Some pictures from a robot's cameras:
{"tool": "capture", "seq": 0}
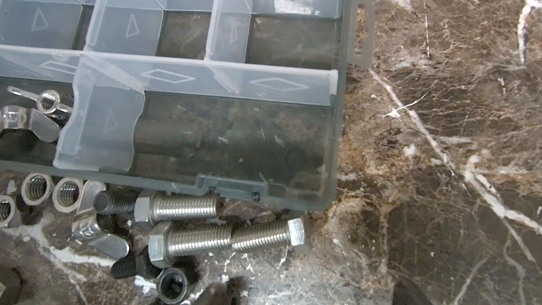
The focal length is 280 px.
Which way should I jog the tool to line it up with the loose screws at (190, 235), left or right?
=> left
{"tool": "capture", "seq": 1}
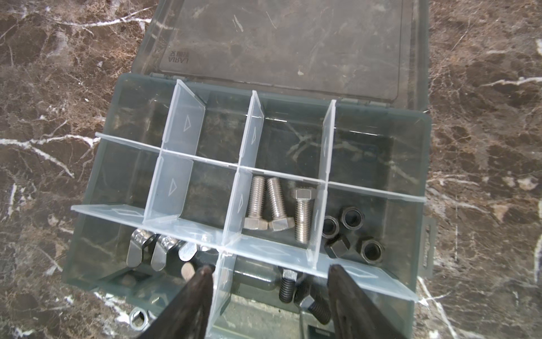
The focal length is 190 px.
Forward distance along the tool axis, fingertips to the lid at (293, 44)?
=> around 206 millimetres
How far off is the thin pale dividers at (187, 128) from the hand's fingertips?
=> around 161 millimetres
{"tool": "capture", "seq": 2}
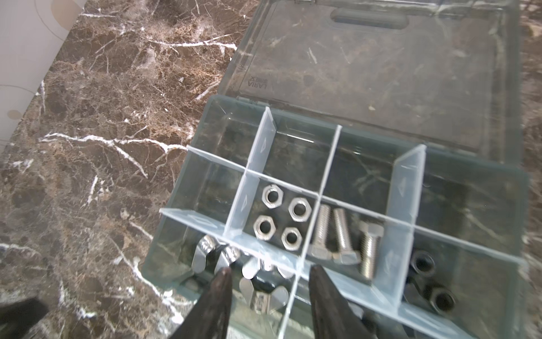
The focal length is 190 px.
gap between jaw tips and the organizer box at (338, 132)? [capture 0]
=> around 78 millimetres
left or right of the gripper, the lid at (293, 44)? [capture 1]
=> right
